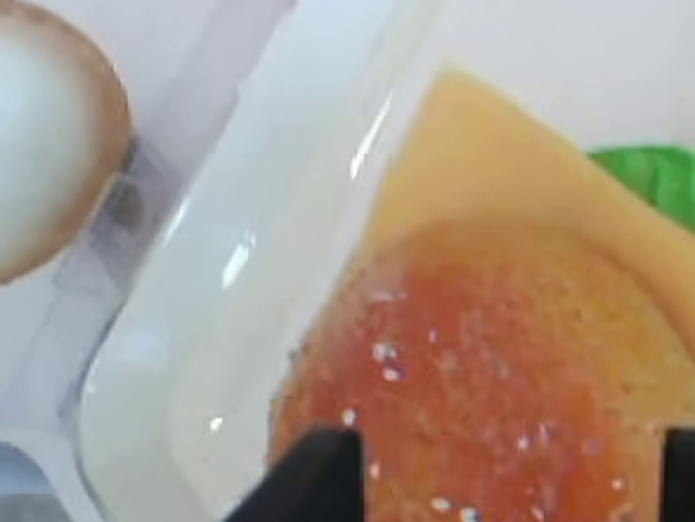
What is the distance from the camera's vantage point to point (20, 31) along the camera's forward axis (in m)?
0.346

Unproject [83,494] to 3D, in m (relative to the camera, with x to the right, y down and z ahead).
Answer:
(-0.083, 0.075, 0.387)

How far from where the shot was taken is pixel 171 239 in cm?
34.4

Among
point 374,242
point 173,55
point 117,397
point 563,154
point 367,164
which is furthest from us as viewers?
point 173,55

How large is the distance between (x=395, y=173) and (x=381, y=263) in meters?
0.030

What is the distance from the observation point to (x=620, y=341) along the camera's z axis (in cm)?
18.8

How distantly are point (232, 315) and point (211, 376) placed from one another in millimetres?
20

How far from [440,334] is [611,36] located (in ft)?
0.375

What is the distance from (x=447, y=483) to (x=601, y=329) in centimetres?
3.6

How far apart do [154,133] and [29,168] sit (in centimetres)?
3.8

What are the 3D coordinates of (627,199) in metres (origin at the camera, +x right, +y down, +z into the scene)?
(0.050, -0.011, 0.201)

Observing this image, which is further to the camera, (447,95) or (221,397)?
(221,397)

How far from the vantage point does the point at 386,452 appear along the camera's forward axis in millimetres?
192

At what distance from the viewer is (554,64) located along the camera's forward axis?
0.284 m

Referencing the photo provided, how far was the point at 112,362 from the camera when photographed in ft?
1.158

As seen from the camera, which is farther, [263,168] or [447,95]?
[263,168]

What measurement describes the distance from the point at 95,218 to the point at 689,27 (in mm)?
212

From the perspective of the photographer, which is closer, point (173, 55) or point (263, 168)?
point (263, 168)

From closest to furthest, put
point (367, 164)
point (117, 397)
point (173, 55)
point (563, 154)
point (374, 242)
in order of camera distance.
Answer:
point (563, 154) < point (374, 242) < point (367, 164) < point (117, 397) < point (173, 55)

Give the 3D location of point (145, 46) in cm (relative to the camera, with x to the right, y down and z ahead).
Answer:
(-6.7, -7.3, 40.7)

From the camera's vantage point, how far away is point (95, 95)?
37.0 centimetres

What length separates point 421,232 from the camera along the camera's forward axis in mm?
222

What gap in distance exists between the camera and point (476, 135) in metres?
0.225
